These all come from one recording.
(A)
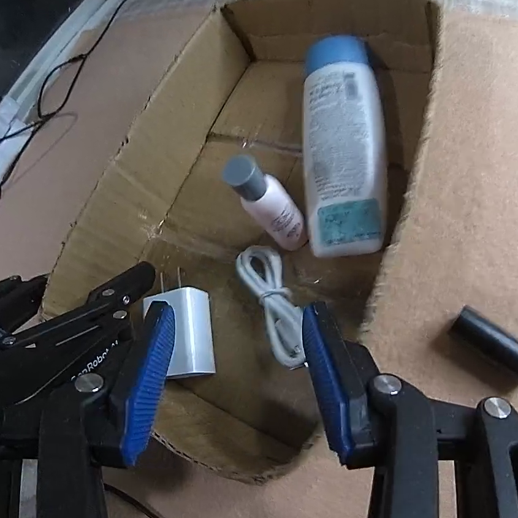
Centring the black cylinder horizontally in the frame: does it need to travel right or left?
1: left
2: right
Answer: 1: left
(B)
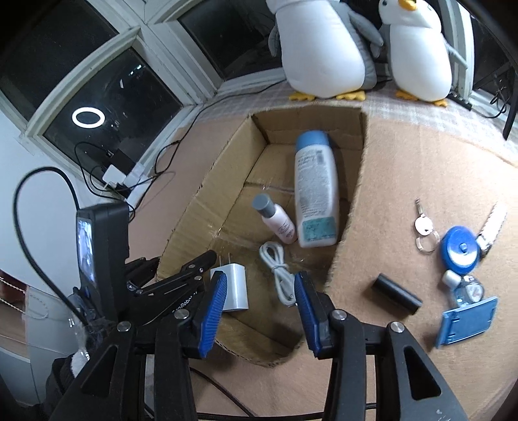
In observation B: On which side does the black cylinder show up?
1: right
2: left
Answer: 1: right
